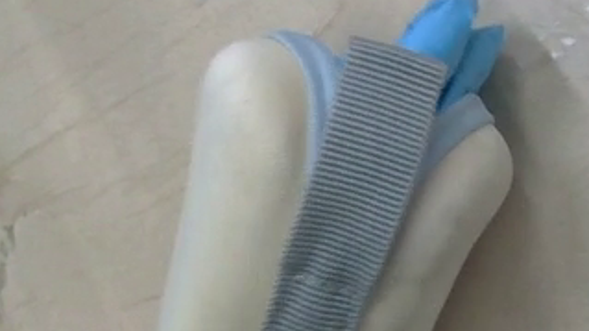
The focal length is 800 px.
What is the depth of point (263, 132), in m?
0.171
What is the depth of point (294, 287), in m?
0.164
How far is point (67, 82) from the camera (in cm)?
32.7
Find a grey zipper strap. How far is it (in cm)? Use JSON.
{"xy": [392, 78], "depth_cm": 16.3}
